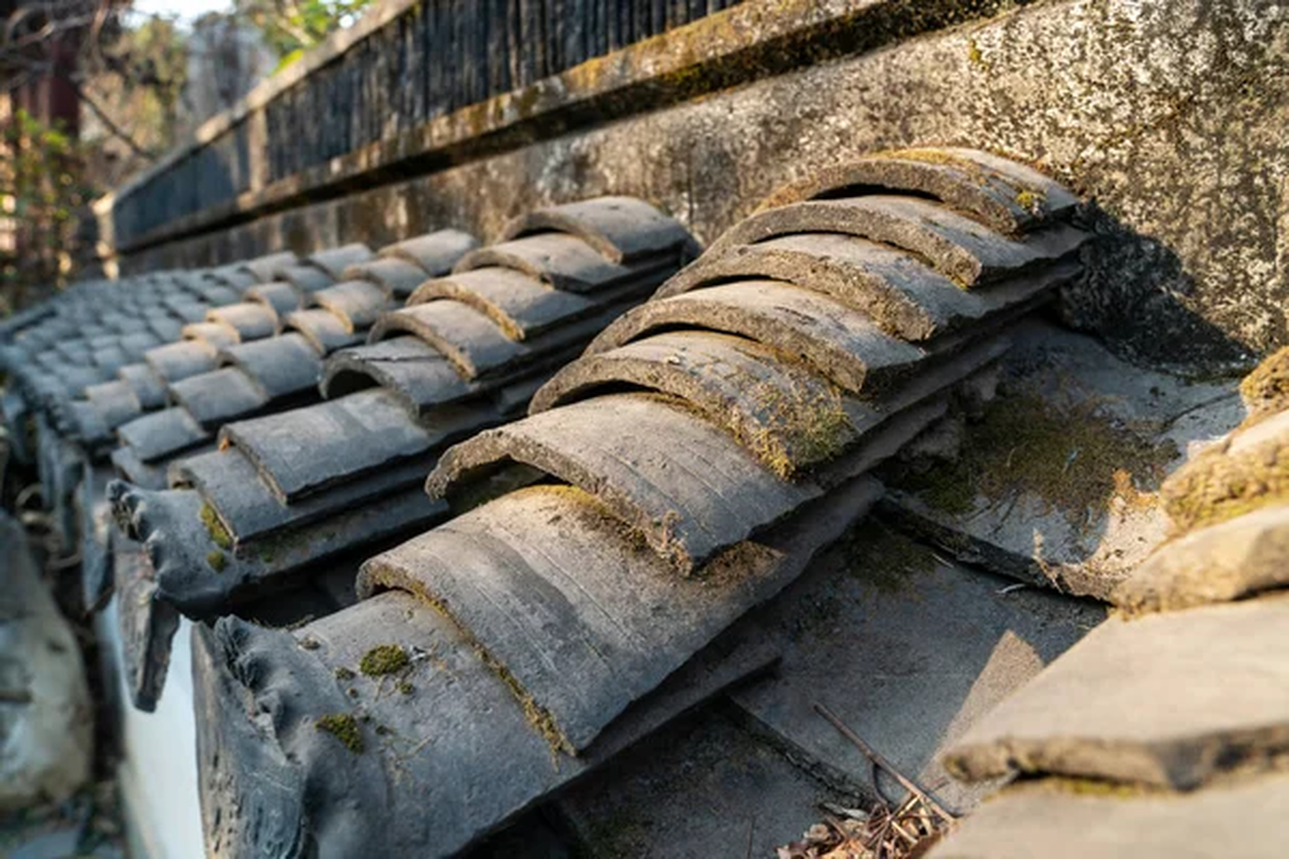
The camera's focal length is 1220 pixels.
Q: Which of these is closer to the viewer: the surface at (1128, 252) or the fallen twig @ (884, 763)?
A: Between the surface at (1128, 252) and the fallen twig @ (884, 763), the one closer to the camera is the fallen twig @ (884, 763).
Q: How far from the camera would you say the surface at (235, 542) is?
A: The distance from the camera to the surface at (235, 542) is 96.3cm.
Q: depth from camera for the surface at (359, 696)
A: The surface at (359, 696) lies at roughly 68.8cm from the camera.
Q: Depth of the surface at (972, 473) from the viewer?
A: Measured from the camera, the surface at (972, 473) is 85.8cm away.
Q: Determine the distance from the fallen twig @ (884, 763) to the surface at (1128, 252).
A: The distance of the fallen twig @ (884, 763) from the surface at (1128, 252) is about 44.7cm.
